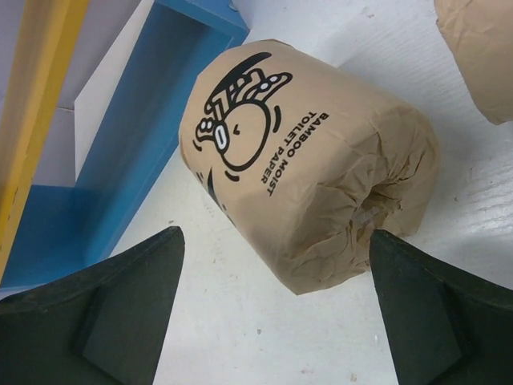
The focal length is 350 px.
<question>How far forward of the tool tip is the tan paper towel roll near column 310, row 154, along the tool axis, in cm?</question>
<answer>1.6</answer>
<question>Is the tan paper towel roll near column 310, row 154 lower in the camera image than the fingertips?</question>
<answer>no</answer>
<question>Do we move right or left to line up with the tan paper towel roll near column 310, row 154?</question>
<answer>right</answer>
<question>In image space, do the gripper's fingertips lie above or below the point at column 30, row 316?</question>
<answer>above</answer>
